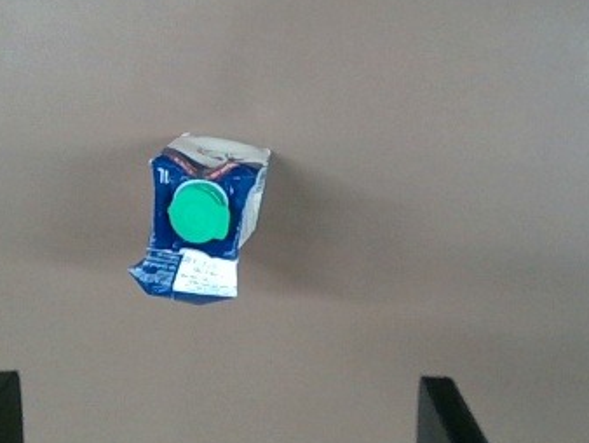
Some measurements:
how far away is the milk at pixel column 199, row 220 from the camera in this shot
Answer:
36.5 centimetres.
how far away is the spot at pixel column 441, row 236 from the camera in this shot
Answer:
57.2 centimetres.
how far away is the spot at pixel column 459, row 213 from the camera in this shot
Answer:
56.9 centimetres.
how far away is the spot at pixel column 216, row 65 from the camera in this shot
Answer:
54.2 centimetres.
